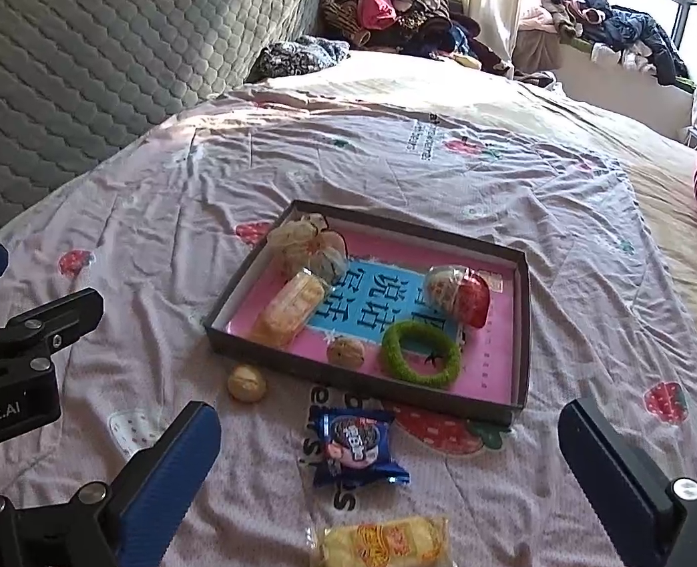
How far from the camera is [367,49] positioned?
1529mm

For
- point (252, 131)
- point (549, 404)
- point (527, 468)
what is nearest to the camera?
point (527, 468)

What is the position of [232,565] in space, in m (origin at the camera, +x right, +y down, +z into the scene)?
(-0.085, 0.192, 0.226)

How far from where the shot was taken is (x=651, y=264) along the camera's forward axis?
50.2 centimetres

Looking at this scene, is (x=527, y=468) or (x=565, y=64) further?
(x=565, y=64)

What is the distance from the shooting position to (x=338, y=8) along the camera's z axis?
1453 millimetres

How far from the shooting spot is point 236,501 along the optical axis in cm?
26.5

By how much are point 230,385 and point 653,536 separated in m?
0.33

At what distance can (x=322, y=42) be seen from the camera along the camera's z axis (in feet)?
4.28

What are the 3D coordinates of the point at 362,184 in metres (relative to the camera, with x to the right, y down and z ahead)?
(0.020, -0.146, 0.595)

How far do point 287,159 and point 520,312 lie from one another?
0.43m

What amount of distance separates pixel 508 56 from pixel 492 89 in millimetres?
1043

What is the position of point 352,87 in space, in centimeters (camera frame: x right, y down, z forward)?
(0.0, -54.0, 104.1)

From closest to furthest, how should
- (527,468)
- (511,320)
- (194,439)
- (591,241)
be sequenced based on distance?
1. (194,439)
2. (527,468)
3. (511,320)
4. (591,241)

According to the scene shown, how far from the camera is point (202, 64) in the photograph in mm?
917

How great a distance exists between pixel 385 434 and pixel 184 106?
3.043 ft

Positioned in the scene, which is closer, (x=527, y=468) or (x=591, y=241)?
(x=527, y=468)

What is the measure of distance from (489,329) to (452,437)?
0.434 feet

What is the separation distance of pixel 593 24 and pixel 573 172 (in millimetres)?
2158

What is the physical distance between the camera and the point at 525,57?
2.07 meters

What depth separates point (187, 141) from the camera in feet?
2.24

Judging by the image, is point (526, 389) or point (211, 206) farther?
point (211, 206)

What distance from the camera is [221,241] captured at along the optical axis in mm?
495
